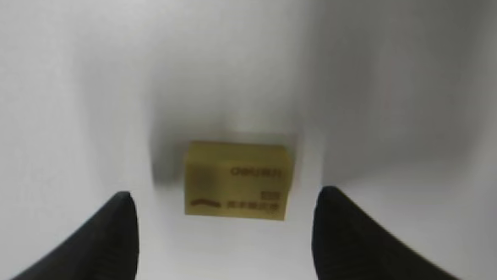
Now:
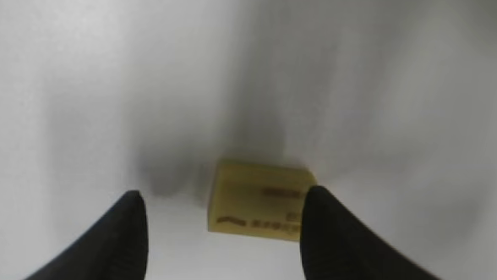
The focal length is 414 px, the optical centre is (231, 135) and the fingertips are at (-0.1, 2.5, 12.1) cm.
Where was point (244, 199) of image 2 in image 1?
[213, 182]
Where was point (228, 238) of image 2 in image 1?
[204, 219]
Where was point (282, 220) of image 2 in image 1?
[258, 199]
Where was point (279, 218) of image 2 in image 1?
[254, 198]
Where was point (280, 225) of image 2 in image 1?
[256, 204]
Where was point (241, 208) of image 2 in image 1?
[214, 190]
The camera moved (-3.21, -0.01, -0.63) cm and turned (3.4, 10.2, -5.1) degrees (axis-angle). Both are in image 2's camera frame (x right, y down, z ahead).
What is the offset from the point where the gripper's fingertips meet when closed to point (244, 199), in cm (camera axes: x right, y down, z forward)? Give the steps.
Match in image 1: (213, 182)
Lens distortion: small
Corrected for the turn = (213, 182) rotated by (-3.4, -10.2, 5.1) degrees = (132, 203)
Parallax in x = 132 − 244 = -112 px
Pixels from centre = 132 − 231 = -99 px
Depth = (focal length × move right − pixels from centre × move ahead) ÷ parallax = (414 × (-3.21) − (-99) × (-0.63)) ÷ (-112) = (-1328.94 − 62.37) ÷ (-112) = -1391.31 ÷ (-112) = 12.4 cm
Right of the camera = (x − centre x) × depth ÷ focal length = (244 − 231) × 12.4 ÷ 414 = 0.4 cm
Down from the camera = (y − centre y) × depth ÷ focal length = (199 − 135) × 12.4 ÷ 414 = 1.9 cm
Offset = (right, down, depth) − fingertips = (0.4, 1.9, 12.4) − (-0.1, 2.5, 12.1) = (0.5, -0.6, 0.3) cm
Between the fingers? maybe
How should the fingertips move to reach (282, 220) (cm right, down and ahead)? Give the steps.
Match in image 1: (258, 199)
Lens distortion: small
Corrected for the turn = (258, 199) rotated by (-3.4, -10.2, 5.1) degrees = (177, 224)
Parallax in x = 177 − 282 = -105 px
Pixels from centre = 177 − 231 = -54 px
Depth = (focal length × move right − pixels from centre × move ahead) ÷ parallax = (414 × (-3.21) − (-54) × (-0.63)) ÷ (-105) = (-1328.94 − 34.02) ÷ (-105) = -1362.96 ÷ (-105) = 13.0 cm
Right of the camera = (x − centre x) × depth ÷ focal length = (282 − 231) × 13.0 ÷ 414 = 1.6 cm
Down from the camera = (y − centre y) × depth ÷ focal length = (220 − 135) × 13.0 ÷ 414 = 2.7 cm
Offset = (right, down, depth) − fingertips = (1.6, 2.7, 13.0) − (-0.1, 2.5, 12.1) = (1.7, 0.2, 0.9) cm
Between the fingers? maybe
